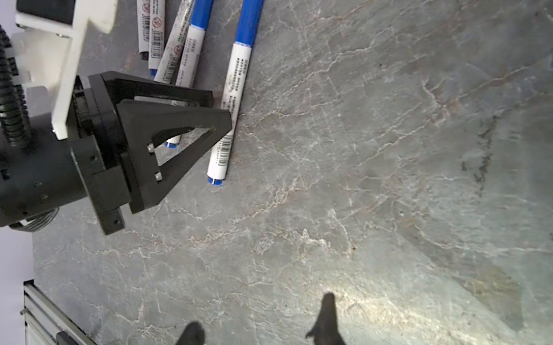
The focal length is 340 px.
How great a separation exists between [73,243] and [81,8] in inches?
17.95

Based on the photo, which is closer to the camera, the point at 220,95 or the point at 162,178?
the point at 162,178

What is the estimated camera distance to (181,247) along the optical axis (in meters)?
0.323

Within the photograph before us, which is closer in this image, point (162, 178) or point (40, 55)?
point (40, 55)

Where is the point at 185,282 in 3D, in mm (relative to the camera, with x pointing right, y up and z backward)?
(-85, -94, -322)

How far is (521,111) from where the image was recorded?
0.497ft

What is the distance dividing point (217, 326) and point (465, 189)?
22.0 centimetres

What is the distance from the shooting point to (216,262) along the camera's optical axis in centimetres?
29.1

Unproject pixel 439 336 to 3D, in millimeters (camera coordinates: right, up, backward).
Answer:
(81, -76, -182)

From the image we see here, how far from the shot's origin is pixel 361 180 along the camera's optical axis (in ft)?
0.659

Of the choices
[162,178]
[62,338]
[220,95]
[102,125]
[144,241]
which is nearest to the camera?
[102,125]

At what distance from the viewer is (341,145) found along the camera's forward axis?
20.8 cm

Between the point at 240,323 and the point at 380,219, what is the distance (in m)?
0.146

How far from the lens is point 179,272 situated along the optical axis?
327mm

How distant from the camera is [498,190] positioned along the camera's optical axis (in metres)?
0.160

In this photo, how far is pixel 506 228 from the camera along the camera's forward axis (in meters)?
0.159

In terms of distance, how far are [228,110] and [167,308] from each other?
0.673 feet

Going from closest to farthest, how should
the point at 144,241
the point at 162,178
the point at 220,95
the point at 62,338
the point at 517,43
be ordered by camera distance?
the point at 517,43, the point at 162,178, the point at 220,95, the point at 144,241, the point at 62,338

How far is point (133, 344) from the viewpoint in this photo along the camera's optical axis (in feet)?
1.310

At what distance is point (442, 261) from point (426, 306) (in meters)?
0.024

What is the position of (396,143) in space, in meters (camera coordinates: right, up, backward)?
(0.064, 0.016, -0.187)

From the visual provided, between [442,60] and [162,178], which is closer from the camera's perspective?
[442,60]

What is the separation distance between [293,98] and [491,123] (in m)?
0.112
